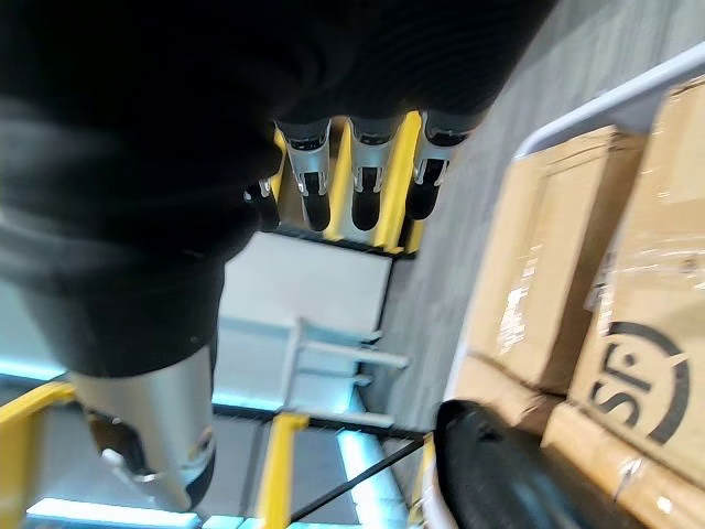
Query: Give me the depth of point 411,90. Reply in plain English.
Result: Maybe 7.2 cm.
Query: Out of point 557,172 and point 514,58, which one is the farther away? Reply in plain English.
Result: Point 557,172, by depth.
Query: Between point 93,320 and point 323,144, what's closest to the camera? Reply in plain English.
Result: Point 93,320 is closest.
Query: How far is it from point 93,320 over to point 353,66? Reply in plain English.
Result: About 6.8 cm, straight-line.
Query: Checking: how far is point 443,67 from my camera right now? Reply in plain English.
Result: Somewhere near 6.7 cm.
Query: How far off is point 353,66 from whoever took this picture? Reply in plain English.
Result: The camera is 6.1 cm from point 353,66.
